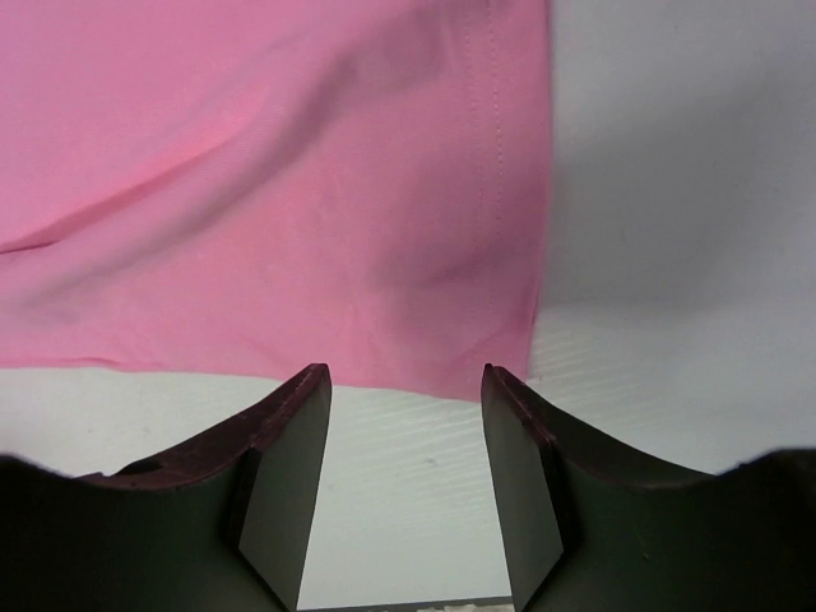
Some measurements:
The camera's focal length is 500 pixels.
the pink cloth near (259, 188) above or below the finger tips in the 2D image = Above.
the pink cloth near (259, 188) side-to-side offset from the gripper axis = Left by 4.8 cm.
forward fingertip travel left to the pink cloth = 5.5 cm.
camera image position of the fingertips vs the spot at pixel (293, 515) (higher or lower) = Higher.
